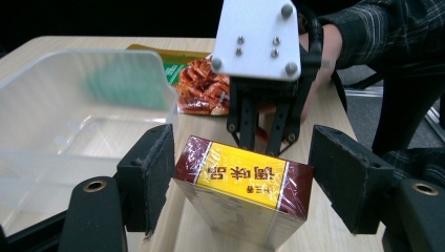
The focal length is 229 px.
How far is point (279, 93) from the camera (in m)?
0.177
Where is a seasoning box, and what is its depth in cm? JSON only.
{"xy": [243, 198], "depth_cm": 10.5}
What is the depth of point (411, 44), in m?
0.257
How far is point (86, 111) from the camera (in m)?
0.310
